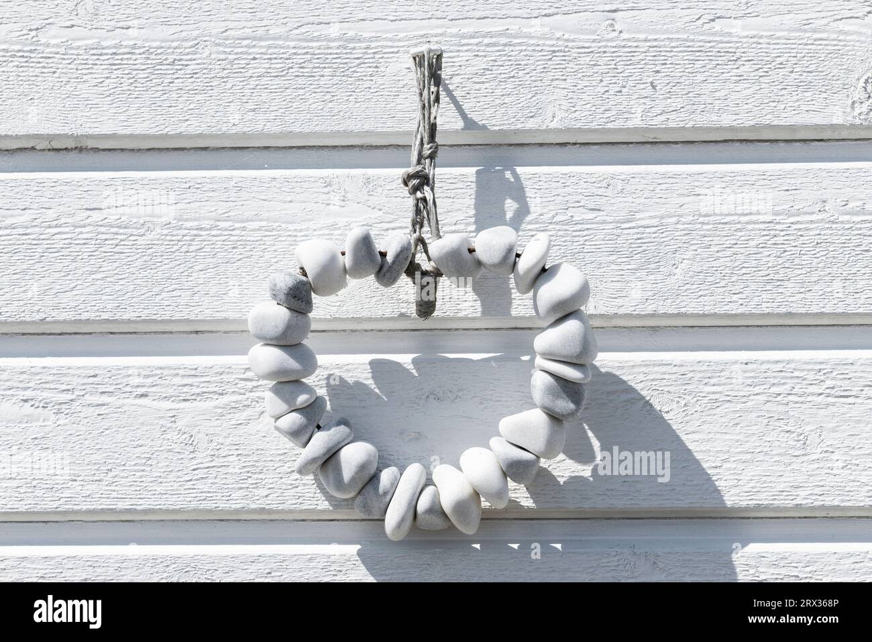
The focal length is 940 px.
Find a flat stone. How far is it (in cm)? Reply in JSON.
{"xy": [404, 502], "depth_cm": 66.9}
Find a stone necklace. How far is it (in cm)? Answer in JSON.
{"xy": [388, 269], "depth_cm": 66.6}
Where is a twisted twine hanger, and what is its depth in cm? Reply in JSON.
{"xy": [424, 174], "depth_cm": 67.6}
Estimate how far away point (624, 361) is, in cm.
71.4
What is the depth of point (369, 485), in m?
0.679
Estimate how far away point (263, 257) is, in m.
0.720
